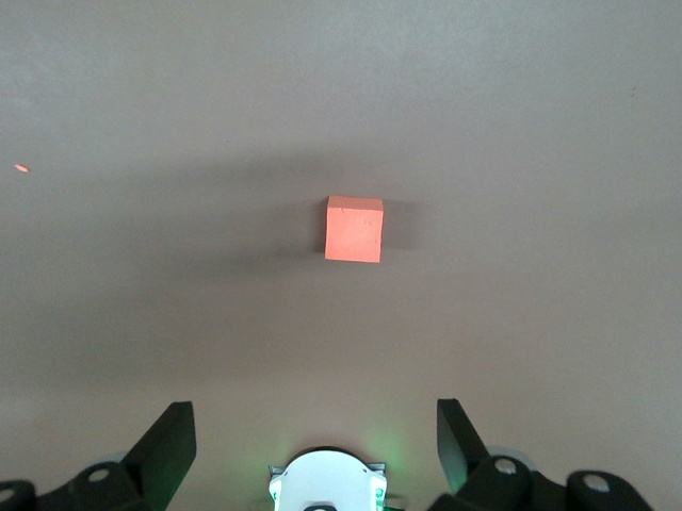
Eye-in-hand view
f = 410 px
Operator: Is the orange block located at the right of the gripper, in this picture?
Robot: Yep.
Operator: How much reach is still needed along the approach axis to get level with the orange block? In m, please. Roughly is fine.
Robot: Approx. 0.29 m.
Operator: How far should the fingers shift up or down, in the wrist frame, to be in line with the orange block? In m, please. Roughly is fine.
Robot: Up: 0.07 m.
